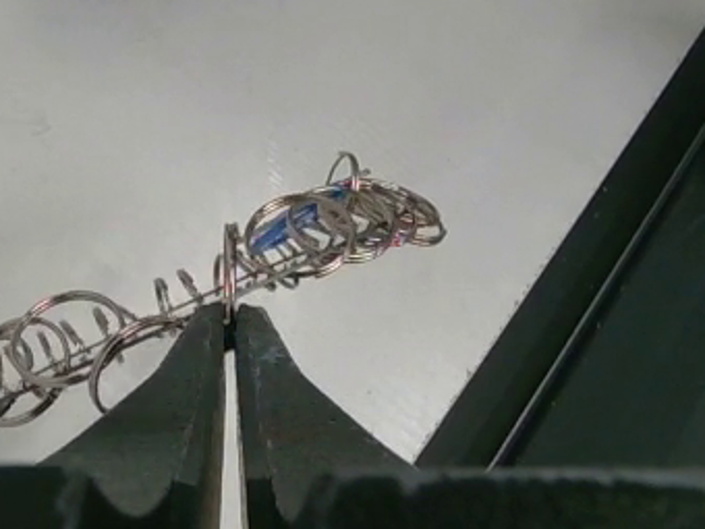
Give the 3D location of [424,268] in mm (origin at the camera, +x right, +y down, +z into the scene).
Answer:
(34, 2, 406)

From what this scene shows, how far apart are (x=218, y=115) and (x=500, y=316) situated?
6.68 inches

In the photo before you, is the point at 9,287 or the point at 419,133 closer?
the point at 9,287

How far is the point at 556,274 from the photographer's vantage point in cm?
43.4

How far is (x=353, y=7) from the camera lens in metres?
0.428

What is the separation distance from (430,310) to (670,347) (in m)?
0.131

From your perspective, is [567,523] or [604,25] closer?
[567,523]

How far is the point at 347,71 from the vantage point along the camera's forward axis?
418mm

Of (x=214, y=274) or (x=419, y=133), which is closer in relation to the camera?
(x=214, y=274)

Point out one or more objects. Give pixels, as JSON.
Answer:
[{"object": "keyring", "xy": [90, 349]}, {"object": "small blue key", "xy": [270, 237]}]

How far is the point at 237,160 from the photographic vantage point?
386 mm

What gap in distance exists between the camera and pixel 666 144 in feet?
1.576

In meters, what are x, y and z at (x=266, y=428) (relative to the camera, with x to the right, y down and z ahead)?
(-0.009, 0.018, 0.089)

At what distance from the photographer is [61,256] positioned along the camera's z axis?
34.6 centimetres

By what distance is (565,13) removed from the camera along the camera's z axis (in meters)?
0.475

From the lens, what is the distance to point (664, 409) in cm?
42.9

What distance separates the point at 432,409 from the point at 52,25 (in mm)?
256

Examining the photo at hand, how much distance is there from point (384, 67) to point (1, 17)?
0.193 metres
